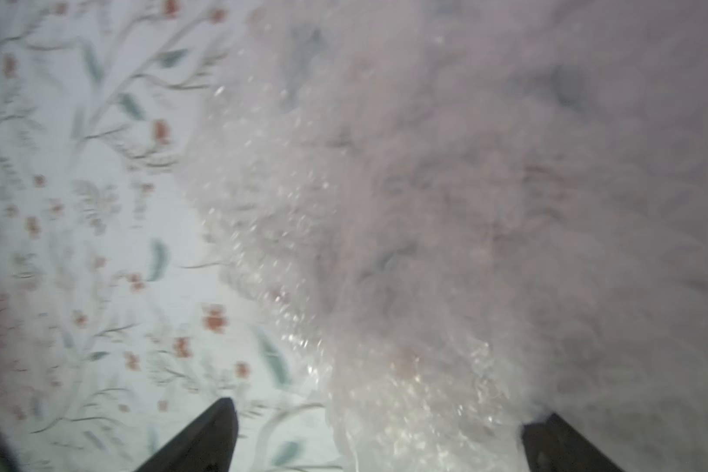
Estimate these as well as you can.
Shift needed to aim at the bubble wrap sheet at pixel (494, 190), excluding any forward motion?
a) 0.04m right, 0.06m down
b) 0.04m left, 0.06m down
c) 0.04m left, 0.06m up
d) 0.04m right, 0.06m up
d)
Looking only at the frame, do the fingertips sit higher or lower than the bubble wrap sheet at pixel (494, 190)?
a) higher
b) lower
b)
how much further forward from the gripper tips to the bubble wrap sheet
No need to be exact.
0.03m
